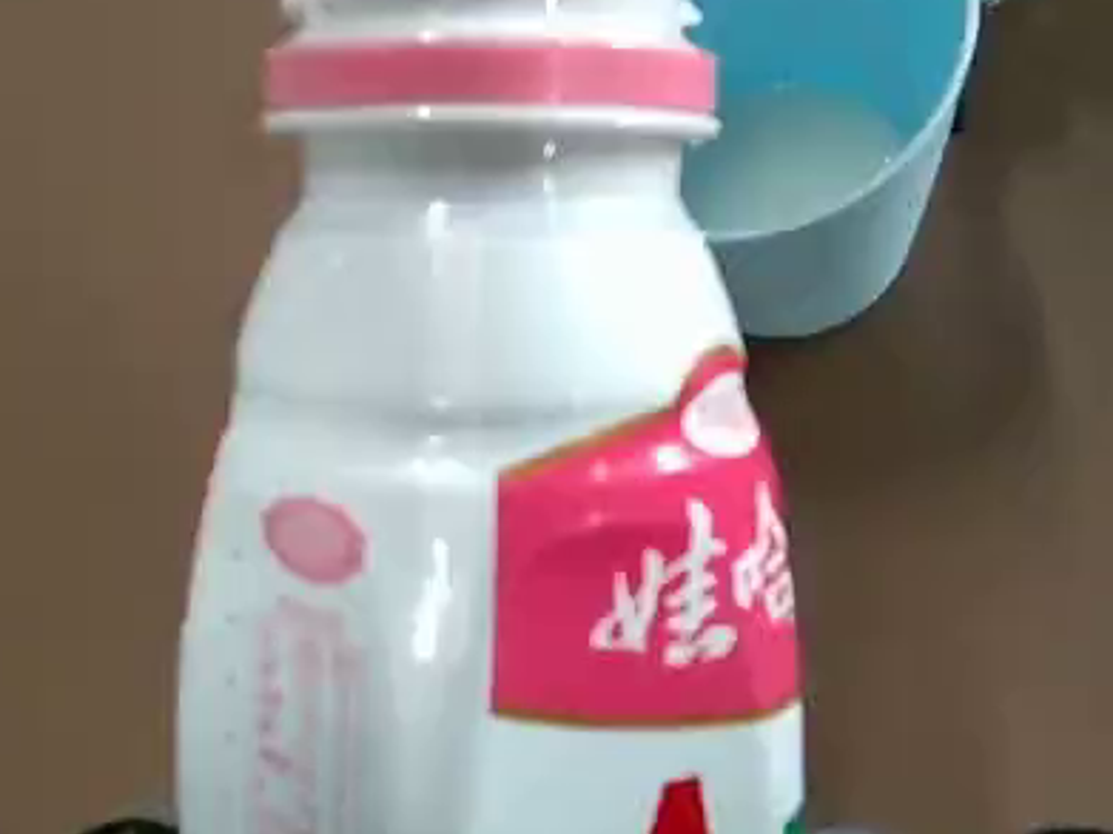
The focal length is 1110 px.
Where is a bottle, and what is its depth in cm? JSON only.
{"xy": [491, 715], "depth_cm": 8.4}
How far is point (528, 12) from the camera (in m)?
0.09
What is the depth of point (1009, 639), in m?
0.22
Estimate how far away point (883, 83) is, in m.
0.23
